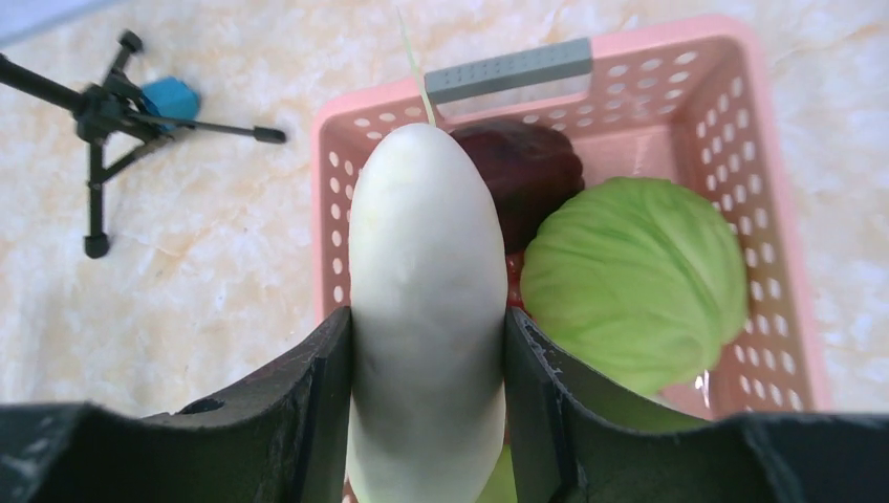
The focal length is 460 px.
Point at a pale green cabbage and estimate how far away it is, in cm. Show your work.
Pixel: (634, 275)
Endpoints: (545, 220), (735, 336)
Size in pixels = √((735 - 545)² + (336 - 220)²) = 223 px
Physical size ≈ 9.0 cm
Depth = focal length × physical size / size in pixels = 460 × 9.0 / 223 = 18.6 cm
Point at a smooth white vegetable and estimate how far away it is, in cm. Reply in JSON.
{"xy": [427, 264], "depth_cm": 12.4}
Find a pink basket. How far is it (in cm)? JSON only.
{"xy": [671, 119], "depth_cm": 25.9}
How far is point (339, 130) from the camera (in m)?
0.247
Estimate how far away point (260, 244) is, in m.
0.340
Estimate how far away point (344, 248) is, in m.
0.244
